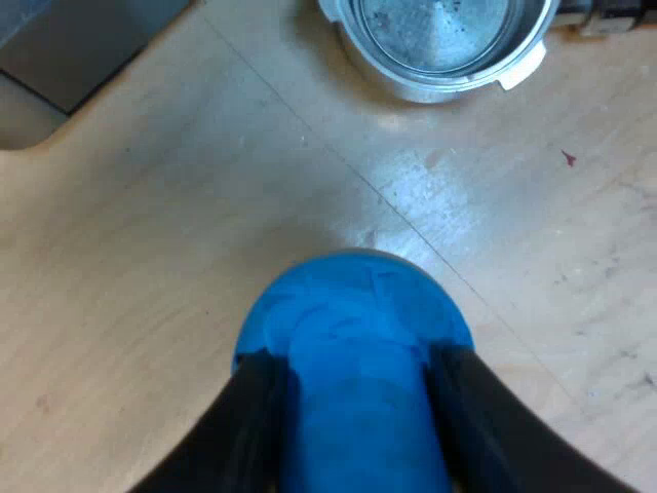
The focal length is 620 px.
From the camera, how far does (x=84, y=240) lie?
0.653 feet

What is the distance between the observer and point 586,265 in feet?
0.697

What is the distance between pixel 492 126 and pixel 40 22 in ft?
0.443

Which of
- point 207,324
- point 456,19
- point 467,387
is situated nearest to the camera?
point 467,387

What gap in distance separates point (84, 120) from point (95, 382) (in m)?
0.083

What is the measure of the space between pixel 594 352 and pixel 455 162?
81mm

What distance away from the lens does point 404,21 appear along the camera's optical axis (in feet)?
0.598

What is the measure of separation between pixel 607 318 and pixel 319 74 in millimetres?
127

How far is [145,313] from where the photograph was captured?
202 millimetres

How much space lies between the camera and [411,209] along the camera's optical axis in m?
0.206

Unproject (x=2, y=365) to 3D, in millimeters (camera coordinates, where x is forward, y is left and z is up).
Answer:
(200, 106, -33)

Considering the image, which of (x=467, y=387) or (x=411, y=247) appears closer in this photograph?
(x=467, y=387)

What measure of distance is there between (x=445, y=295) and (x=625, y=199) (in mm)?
117

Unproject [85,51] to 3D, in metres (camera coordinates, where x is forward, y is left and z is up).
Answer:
(0.164, 0.066, 0.055)

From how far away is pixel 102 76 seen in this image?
0.177 metres

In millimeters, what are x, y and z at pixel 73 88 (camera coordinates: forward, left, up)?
(172, 72, 48)

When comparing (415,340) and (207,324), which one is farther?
(207,324)

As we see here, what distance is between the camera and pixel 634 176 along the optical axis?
0.694 feet

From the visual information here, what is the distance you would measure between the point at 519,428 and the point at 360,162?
5.18 inches

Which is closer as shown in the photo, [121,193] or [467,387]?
[467,387]

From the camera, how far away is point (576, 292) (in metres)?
0.213

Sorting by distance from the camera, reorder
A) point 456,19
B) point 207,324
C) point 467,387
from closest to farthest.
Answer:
point 467,387
point 456,19
point 207,324

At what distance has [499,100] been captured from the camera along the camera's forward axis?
8.11 inches
